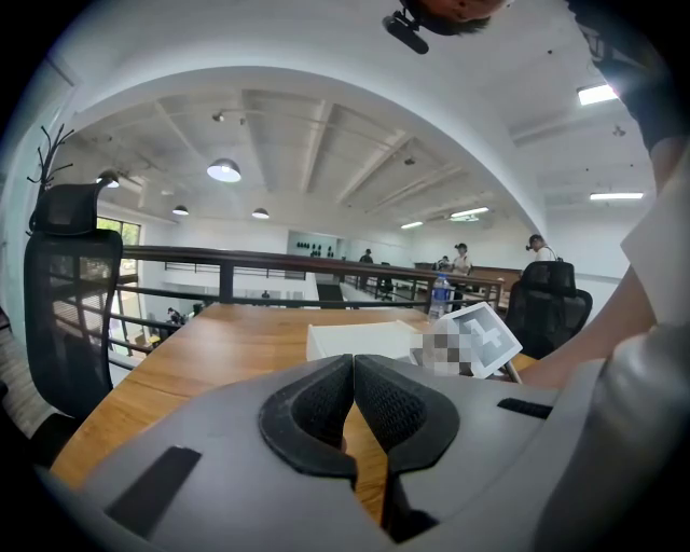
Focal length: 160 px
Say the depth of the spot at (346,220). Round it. 6.01 m
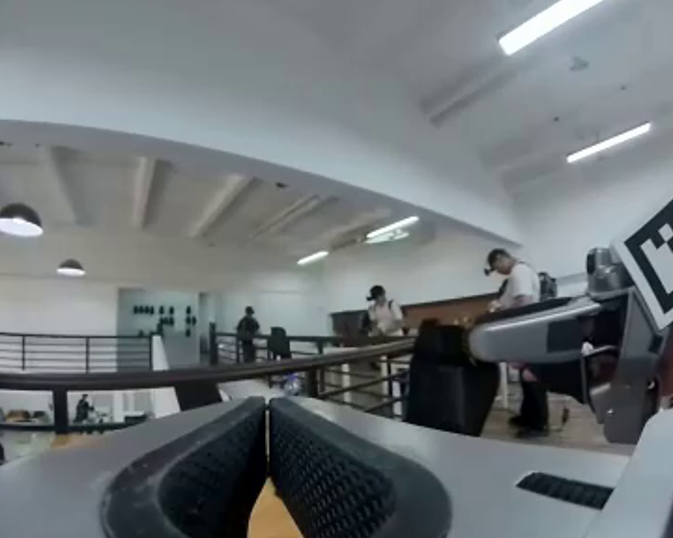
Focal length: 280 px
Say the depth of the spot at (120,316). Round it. 4.74 m
